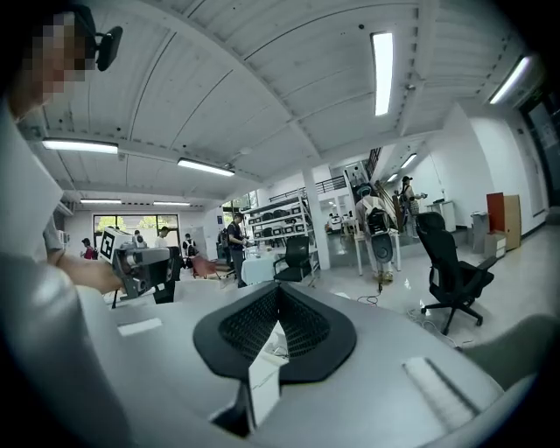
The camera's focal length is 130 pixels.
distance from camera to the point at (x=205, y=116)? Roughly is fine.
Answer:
~1.5 metres.
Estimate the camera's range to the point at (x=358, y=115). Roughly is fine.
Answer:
~1.9 metres.
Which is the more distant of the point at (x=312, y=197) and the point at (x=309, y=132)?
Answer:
The point at (x=312, y=197).
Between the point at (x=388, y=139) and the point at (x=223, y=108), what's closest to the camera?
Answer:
The point at (x=223, y=108).
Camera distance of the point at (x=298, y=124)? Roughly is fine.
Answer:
~1.9 metres.
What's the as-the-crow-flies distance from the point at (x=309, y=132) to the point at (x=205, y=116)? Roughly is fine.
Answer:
~1.9 metres.
